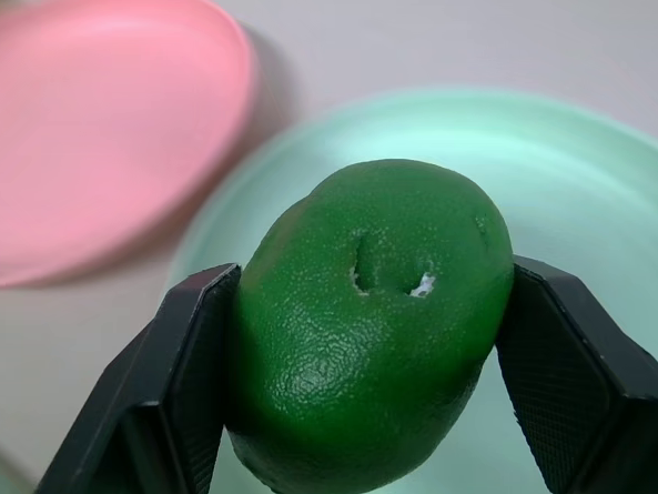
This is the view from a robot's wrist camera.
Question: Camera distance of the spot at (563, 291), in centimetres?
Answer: 7.6 centimeters

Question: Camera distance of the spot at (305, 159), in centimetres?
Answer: 18.0 centimeters

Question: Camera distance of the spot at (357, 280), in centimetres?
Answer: 7.4 centimeters

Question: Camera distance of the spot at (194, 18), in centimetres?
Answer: 24.0 centimeters

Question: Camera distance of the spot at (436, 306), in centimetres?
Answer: 7.2 centimeters

